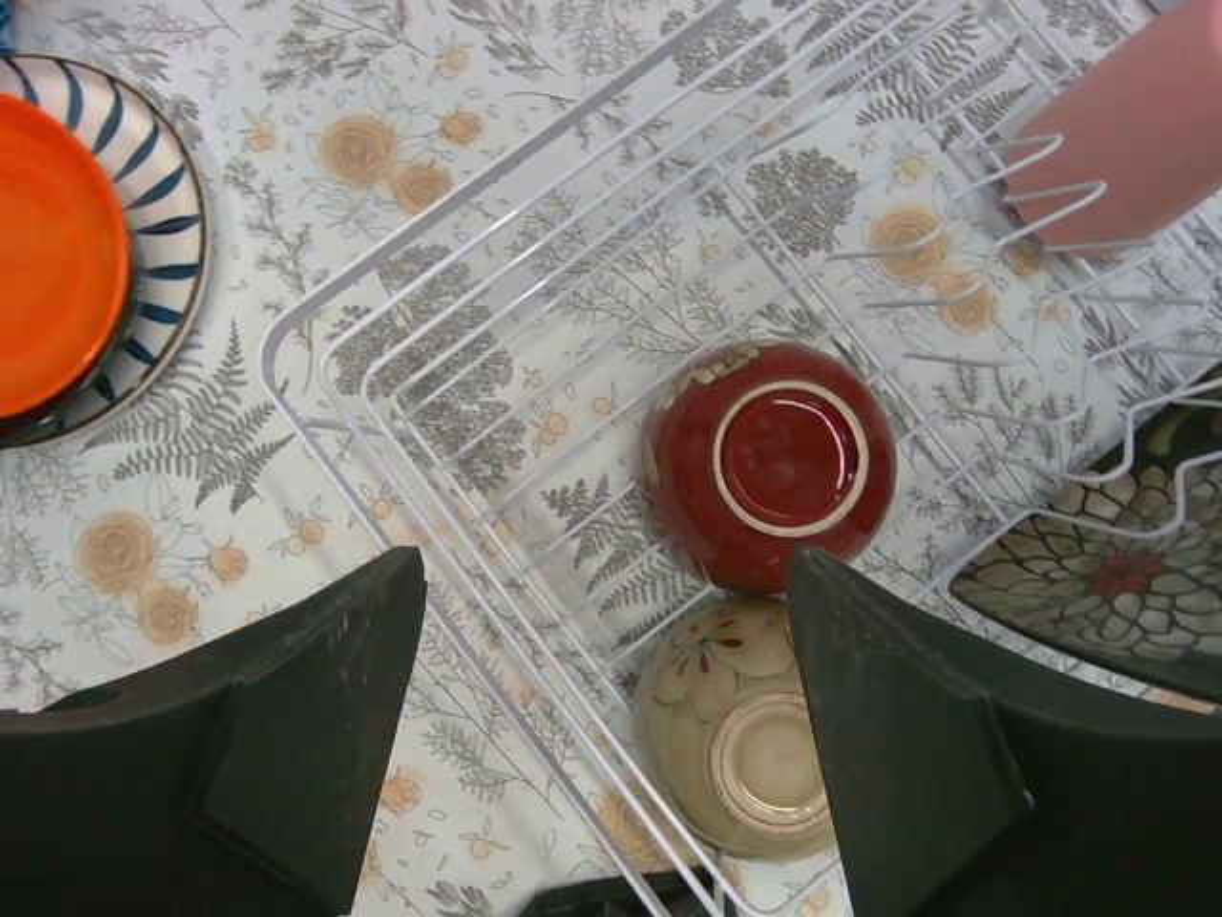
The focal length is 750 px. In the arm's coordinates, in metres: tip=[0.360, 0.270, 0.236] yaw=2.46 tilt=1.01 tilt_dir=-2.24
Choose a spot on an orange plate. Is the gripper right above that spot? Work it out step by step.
Orange plate: at (65, 253)
Spot straight below the gripper: (616, 569)
Offset right in the picture ≈ -0.264 m
Offset up in the picture ≈ 0.148 m
Picture right, in the arm's axes = (cos(yaw), sin(yaw)) = (cos(2.46), sin(2.46)) = (-0.777, 0.630)
Picture up, in the arm's axes = (-sin(yaw), cos(yaw)) = (-0.630, -0.777)
Move = offset right * picture right + offset up * picture up = -0.264 * (-0.777, 0.630) + 0.148 * (-0.630, -0.777) = (0.112, -0.281) m
Goal = tip + move = (0.360, 0.270) + (0.112, -0.281) = (0.472, -0.011) m
Distance to move = sqrt(0.112^2 + (-0.281)^2) = 0.302 m
Lined up (within 0.02 m)? 0.302 >= 0.02, so no
